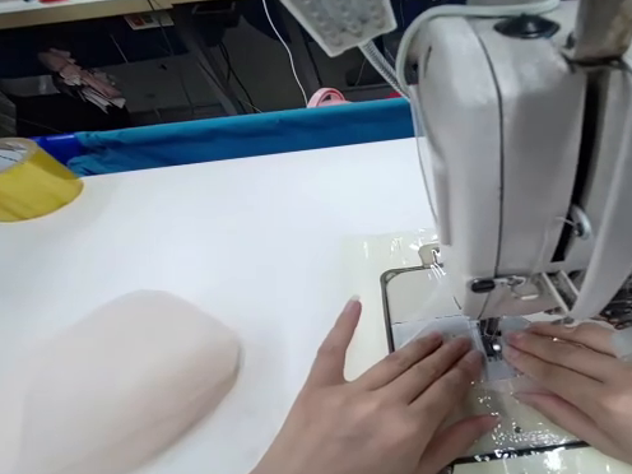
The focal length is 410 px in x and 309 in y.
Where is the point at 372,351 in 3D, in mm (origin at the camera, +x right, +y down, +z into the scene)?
(35, 98, 258)

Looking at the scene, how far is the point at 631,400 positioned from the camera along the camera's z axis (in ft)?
0.440

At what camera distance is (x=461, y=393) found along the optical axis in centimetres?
19.6

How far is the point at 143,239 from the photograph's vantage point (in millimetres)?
426

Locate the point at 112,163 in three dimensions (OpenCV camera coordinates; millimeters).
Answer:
(-245, -114, 657)

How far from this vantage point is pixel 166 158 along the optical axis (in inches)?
25.41

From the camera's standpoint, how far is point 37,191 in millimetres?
491

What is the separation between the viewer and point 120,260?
0.410 meters

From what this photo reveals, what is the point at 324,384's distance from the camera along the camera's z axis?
0.206 metres

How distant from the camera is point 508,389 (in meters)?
0.206

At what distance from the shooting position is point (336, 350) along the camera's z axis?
8.47 inches

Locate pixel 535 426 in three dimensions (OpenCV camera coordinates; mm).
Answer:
(119, 139, 186)
